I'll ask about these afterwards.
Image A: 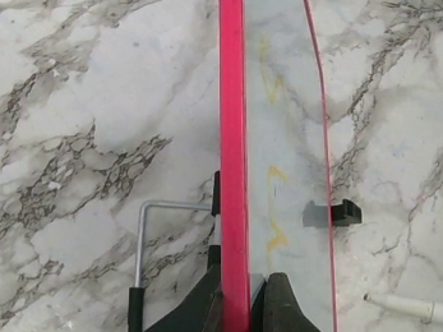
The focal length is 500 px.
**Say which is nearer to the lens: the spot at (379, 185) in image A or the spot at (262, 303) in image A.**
That would be the spot at (262, 303) in image A.

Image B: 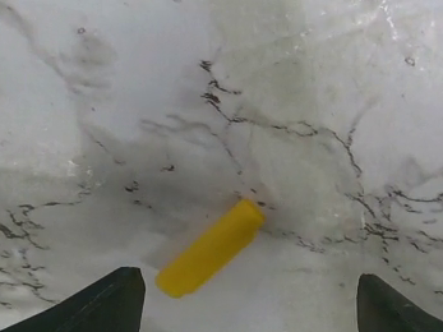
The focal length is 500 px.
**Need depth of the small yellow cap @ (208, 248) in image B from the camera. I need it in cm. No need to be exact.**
About 17 centimeters.

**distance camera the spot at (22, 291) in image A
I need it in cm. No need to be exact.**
34 centimeters.

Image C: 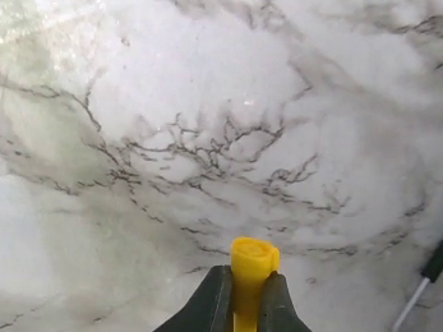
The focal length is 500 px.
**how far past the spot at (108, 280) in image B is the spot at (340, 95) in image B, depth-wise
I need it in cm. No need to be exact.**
Just about 3 centimeters.

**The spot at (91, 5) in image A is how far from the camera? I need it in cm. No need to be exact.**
It's about 41 centimeters away.

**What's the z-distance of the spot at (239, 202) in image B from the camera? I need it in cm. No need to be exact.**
The camera is 17 centimeters from the spot at (239, 202) in image B.

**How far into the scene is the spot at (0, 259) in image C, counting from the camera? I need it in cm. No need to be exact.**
Looks like 23 centimeters.

